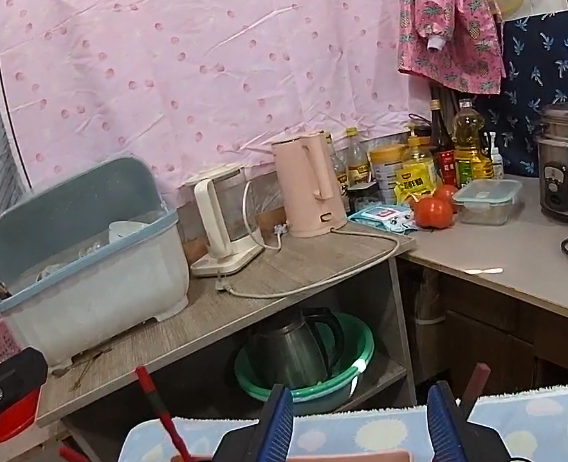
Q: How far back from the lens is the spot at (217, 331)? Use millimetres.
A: roughly 647 millimetres
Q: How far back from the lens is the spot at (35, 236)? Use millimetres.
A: roughly 770 millimetres
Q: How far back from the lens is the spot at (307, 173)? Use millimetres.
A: roughly 919 millimetres
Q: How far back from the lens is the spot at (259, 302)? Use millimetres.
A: roughly 705 millimetres
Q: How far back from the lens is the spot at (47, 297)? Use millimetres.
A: roughly 610 millimetres
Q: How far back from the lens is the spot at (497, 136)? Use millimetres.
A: roughly 1201 millimetres
